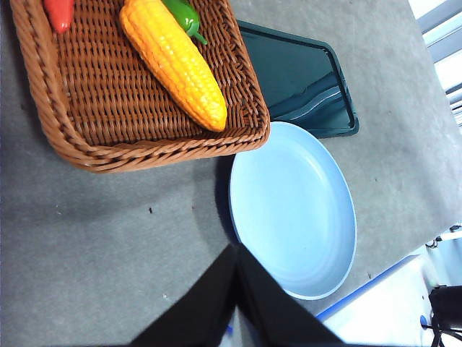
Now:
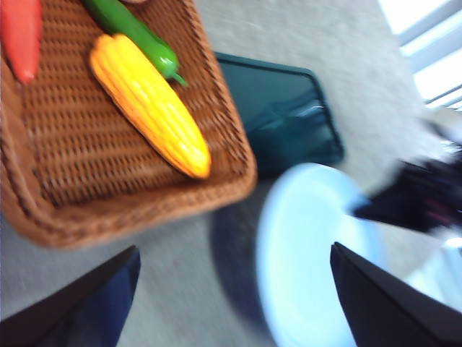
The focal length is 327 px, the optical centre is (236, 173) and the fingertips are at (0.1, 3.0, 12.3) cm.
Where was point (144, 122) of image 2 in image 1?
[169, 76]
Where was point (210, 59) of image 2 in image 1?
[230, 19]
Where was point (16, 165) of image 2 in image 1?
[58, 96]
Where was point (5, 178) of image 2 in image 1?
[48, 106]
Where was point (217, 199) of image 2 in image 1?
[234, 146]
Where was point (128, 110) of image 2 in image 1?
[154, 65]
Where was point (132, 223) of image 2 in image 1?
[158, 157]
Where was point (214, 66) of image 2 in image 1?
[234, 25]
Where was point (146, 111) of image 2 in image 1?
[171, 65]
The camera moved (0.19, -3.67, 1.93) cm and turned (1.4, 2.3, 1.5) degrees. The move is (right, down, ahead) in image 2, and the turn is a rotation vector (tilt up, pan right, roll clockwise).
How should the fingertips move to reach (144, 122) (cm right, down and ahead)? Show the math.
Match in image 1: (169, 76)
Lens distortion: small
Without the rotation = (169, 76) rotated by (-1.4, -2.3, -1.5) degrees = (153, 86)
Disparity in y = 86 − 122 = -36 px
Pixels from centre = 86 − 173 = -87 px
Depth = (focal length × move down − pixels from centre × move ahead) ÷ disparity = (327 × (-3.67) − (-87) × 1.93) ÷ (-36) = (-1200.09 − (-167.91)) ÷ (-36) = -1032.18 ÷ (-36) = 28.7 cm
Right of the camera = (x − centre x) × depth ÷ focal length = (144 − 236) × 28.7 ÷ 327 = -8.1 cm
Down from the camera = (y − centre y) × depth ÷ focal length = (122 − 173) × 28.7 ÷ 327 = -4.5 cm
Offset = (right, down, depth) − fingertips = (-8.1, -4.5, 28.7) − (0.1, 3.0, 12.3) = (-8.2, -7.5, 16.4) cm
Would closing now pinch that exact spot? no
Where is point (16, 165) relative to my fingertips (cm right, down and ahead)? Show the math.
Match in image 1: (58, 96)
Lens distortion: small
Without the rotation = (58, 96) rotated by (-1.4, -2.3, -1.5) degrees = (40, 108)
Disparity in y = 108 − 165 = -57 px
Pixels from centre = 108 − 173 = -65 px
Depth = (focal length × move down − pixels from centre × move ahead) ÷ disparity = (327 × (-3.67) − (-65) × 1.93) ÷ (-57) = (-1200.09 − (-125.45)) ÷ (-57) = -1074.64 ÷ (-57) = 18.9 cm
Right of the camera = (x − centre x) × depth ÷ focal length = (16 − 236) × 18.9 ÷ 327 = -12.7 cm
Down from the camera = (y − centre y) × depth ÷ focal length = (165 − 173) × 18.9 ÷ 327 = -0.5 cm
Offset = (right, down, depth) − fingertips = (-12.7, -0.5, 18.9) − (0.1, 3.0, 12.3) = (-12.8, -3.5, 6.6) cm
Would closing now pinch that exact spot? no
